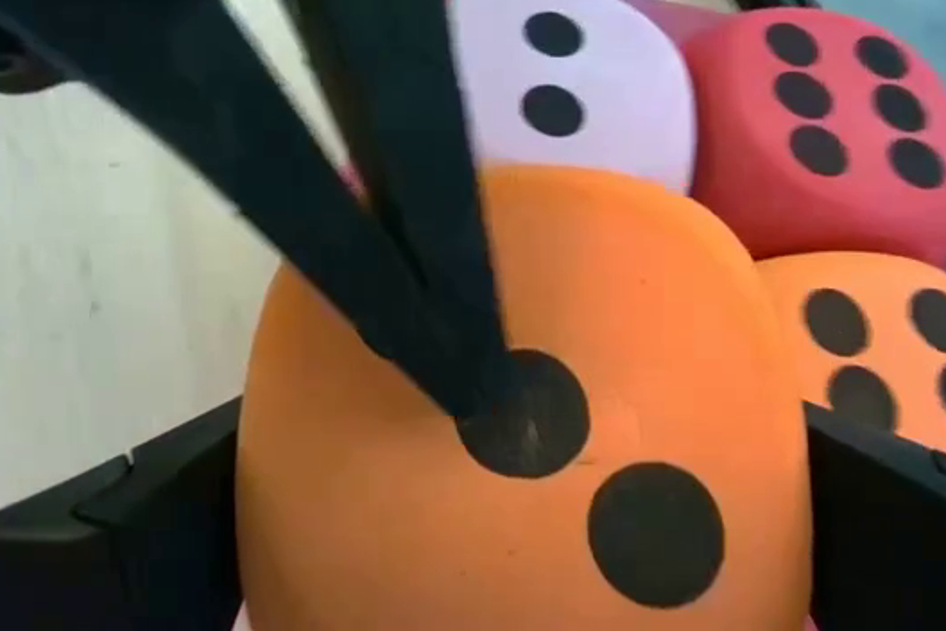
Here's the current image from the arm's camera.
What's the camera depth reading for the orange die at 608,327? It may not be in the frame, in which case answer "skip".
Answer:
7.8 cm
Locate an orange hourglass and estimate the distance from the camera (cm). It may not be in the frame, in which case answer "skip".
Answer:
skip
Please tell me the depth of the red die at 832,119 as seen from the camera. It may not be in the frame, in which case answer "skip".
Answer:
16.1 cm
